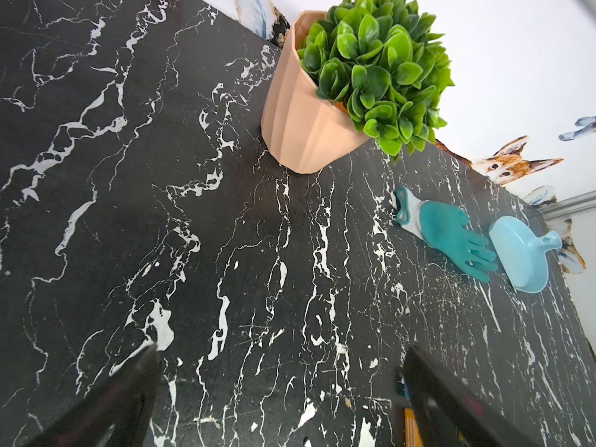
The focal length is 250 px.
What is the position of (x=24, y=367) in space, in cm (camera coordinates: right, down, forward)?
(-18.7, 9.3, 16.3)

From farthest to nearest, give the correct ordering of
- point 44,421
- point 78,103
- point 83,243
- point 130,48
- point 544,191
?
1. point 544,191
2. point 130,48
3. point 78,103
4. point 83,243
5. point 44,421

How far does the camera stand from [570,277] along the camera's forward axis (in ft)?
2.216

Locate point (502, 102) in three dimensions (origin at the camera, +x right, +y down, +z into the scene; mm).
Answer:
(382, -213, 485)

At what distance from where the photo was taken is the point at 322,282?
0.301 metres

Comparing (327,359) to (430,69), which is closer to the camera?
(430,69)

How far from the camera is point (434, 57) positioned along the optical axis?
193 millimetres

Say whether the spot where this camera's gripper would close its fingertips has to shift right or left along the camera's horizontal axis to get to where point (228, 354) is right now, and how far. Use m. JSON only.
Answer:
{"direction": "left", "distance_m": 0.059}

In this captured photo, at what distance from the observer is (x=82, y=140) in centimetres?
22.1

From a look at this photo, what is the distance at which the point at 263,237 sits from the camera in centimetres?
28.2

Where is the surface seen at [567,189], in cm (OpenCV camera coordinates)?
(68.3, -8.2, 67.0)

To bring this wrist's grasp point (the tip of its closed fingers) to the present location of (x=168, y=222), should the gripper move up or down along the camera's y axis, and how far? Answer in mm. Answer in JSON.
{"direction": "up", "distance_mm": 49}

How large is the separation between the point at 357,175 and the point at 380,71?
20.5cm

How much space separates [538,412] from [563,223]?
52.3cm

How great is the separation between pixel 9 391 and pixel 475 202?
0.702 meters

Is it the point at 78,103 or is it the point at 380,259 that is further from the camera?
the point at 380,259

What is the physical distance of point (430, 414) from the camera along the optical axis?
89mm

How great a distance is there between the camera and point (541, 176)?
2.093 feet

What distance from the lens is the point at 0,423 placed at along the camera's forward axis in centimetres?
15.1

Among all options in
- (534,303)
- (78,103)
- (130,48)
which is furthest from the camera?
(534,303)

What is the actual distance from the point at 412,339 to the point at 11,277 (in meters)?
0.411

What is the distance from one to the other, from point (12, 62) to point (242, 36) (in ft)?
0.874

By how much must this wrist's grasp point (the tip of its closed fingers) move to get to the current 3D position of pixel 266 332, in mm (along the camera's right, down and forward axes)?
(-28, 53, 154)

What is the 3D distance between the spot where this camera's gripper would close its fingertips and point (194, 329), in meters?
0.158

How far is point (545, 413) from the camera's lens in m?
0.431

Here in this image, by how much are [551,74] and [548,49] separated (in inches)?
2.03

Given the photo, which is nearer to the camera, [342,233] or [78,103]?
[78,103]
